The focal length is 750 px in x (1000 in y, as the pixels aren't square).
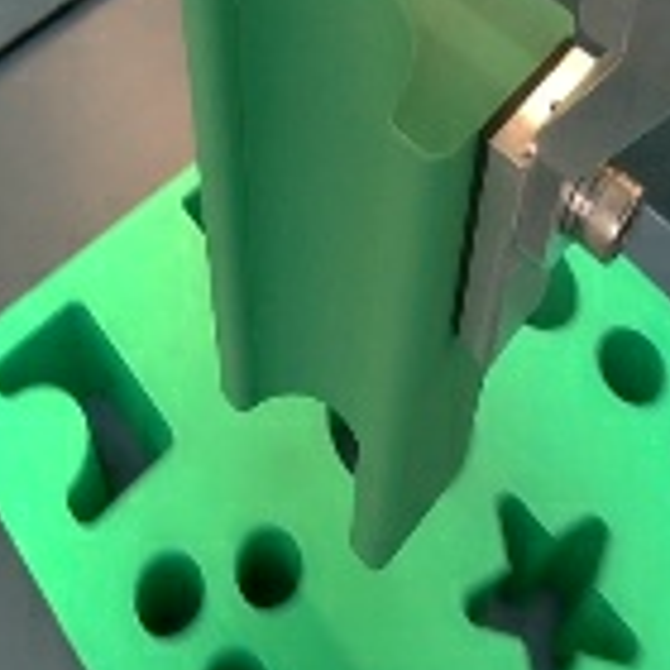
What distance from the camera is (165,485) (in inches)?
9.64

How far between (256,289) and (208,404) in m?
0.099

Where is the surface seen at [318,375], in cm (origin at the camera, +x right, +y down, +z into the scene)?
(-0.4, 0.7, 17.4)

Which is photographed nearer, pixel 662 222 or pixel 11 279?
pixel 11 279

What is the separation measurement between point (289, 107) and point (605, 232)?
0.061 metres

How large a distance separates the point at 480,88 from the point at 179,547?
0.166m

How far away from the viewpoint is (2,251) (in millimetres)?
341

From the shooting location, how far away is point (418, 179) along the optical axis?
104mm

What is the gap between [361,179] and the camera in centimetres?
13.7

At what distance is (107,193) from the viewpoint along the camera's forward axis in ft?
1.187

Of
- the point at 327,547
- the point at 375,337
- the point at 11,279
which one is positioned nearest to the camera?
the point at 375,337

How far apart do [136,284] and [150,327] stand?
16mm

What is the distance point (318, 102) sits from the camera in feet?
0.448

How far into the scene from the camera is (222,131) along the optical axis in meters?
0.143

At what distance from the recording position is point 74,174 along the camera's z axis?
366mm

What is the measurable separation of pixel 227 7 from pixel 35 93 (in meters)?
0.300

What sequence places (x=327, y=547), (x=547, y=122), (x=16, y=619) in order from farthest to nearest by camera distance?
(x=16, y=619)
(x=327, y=547)
(x=547, y=122)

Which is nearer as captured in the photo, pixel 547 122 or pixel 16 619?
pixel 547 122

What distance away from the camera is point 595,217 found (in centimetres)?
10.7

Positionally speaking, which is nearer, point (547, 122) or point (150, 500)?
point (547, 122)

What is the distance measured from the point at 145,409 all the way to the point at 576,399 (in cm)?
15.7

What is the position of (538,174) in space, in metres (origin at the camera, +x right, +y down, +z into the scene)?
(0.028, -0.017, 0.104)

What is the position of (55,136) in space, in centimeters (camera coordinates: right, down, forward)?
(-14.2, -7.6, 37.6)
